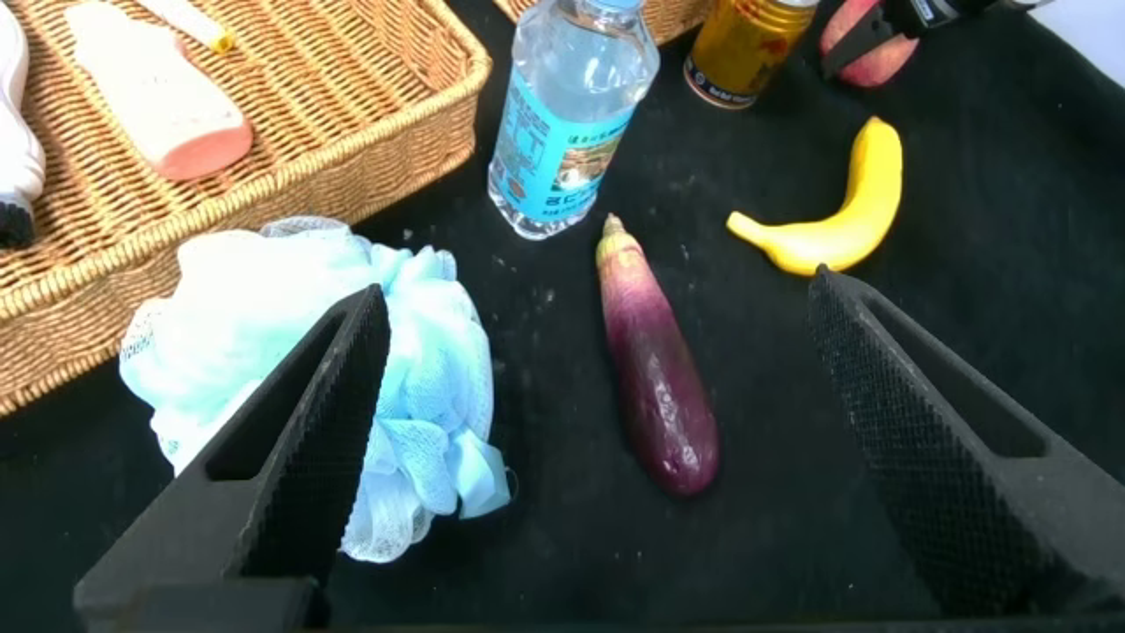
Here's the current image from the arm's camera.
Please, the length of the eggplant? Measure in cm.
16.9 centimeters
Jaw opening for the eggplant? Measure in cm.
3.7 centimeters
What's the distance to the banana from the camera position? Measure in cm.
37.2 centimeters
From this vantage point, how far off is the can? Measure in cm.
38.6 centimeters
